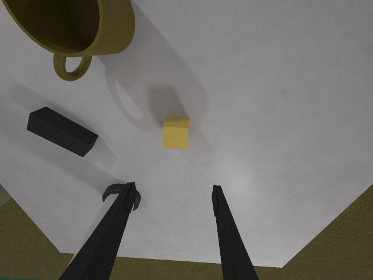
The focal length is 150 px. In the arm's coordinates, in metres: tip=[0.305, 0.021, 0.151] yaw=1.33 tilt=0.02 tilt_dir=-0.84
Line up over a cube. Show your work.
Cube: at (175, 132)
Spot straight below the gripper: (181, 134)
Gap right in the image: about -0.009 m
Gap up in the image: about 0.002 m
Image right, in the arm's axes = (cos(yaw), sin(yaw)) = (cos(1.33), sin(1.33)) = (0.238, 0.971)
Image up, in the arm's axes = (-sin(yaw), cos(yaw)) = (-0.971, 0.238)
Move = gap right * image right + gap up * image up = -0.009 * (0.238, 0.971) + 0.002 * (-0.971, 0.238) = (-0.004, -0.008) m
New position = tip + move = (0.305, 0.021) + (-0.004, -0.008) = (0.301, 0.013) m
Length of the move = sqrt((-0.004)^2 + (-0.008)^2) = 0.009 m
Lined up before moving (within 0.02 m)? 0.009 < 0.02, so yes
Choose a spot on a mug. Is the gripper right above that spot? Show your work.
Mug: at (75, 29)
Spot straight below the gripper: (181, 134)
Gap right in the image: about -0.139 m
Gap up in the image: about 0.131 m
Image right, in the arm's axes = (cos(yaw), sin(yaw)) = (cos(1.33), sin(1.33)) = (0.238, 0.971)
Image up, in the arm's axes = (-sin(yaw), cos(yaw)) = (-0.971, 0.238)
Move = gap right * image right + gap up * image up = -0.139 * (0.238, 0.971) + 0.131 * (-0.971, 0.238) = (-0.160, -0.104) m
New position = tip + move = (0.305, 0.021) + (-0.160, -0.104) = (0.145, -0.083) m
Length of the move = sqrt((-0.160)^2 + (-0.104)^2) = 0.191 m
Lined up (within 0.02 m)? 0.191 >= 0.02, so no
